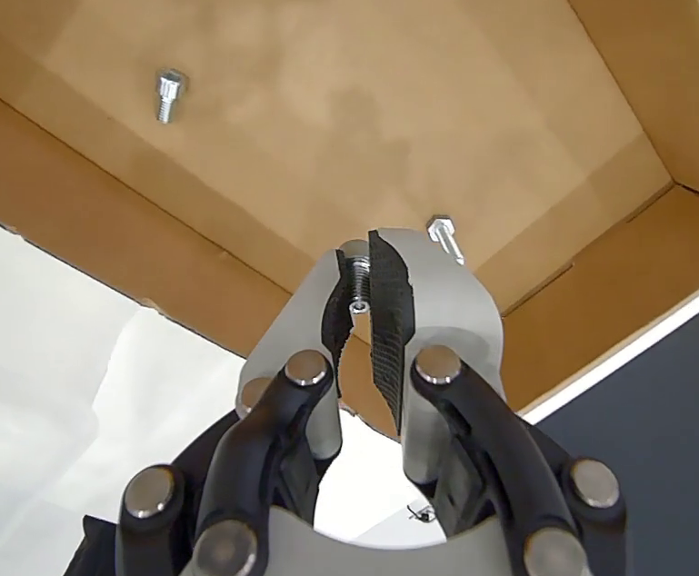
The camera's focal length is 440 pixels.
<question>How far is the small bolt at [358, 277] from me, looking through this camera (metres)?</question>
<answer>about 0.129 metres</answer>
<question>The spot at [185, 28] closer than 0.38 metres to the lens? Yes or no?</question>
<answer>yes</answer>
